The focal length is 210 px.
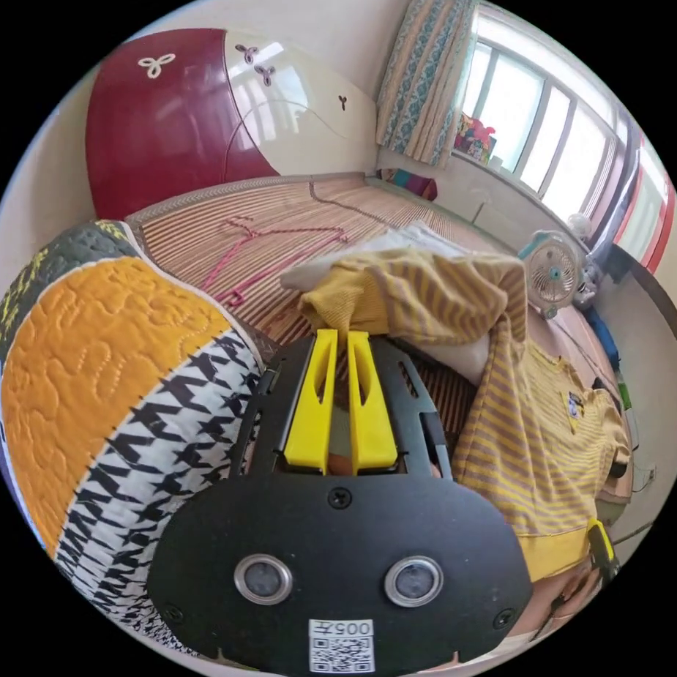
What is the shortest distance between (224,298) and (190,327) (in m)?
0.173

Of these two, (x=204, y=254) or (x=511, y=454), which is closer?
(x=511, y=454)

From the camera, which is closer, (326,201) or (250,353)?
(250,353)

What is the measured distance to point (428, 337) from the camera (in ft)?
0.704

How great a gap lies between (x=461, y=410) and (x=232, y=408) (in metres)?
0.277

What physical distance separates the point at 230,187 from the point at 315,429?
0.578 metres

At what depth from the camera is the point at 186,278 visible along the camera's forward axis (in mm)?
285

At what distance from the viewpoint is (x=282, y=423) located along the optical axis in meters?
0.071

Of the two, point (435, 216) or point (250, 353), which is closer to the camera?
point (250, 353)

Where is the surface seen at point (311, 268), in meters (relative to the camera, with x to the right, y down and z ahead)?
(-0.034, -0.088, 0.248)

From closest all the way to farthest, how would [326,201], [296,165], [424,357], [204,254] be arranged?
[424,357], [204,254], [296,165], [326,201]

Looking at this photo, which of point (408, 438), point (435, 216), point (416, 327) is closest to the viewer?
point (408, 438)

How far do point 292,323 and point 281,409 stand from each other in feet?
0.717

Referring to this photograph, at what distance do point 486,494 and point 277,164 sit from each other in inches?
33.49

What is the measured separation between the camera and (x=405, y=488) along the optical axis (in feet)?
0.154

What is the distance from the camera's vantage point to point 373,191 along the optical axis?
0.985 metres

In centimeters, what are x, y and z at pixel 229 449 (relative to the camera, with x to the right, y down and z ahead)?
(-8.3, 8.3, 12.9)

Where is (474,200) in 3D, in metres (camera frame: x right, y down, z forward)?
(0.967, -0.991, 1.084)

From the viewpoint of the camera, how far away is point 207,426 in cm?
11.2

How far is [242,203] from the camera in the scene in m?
0.442

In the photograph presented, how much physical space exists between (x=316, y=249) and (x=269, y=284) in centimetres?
15.7

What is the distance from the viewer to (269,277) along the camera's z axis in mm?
331

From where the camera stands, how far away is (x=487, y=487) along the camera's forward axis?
152 mm
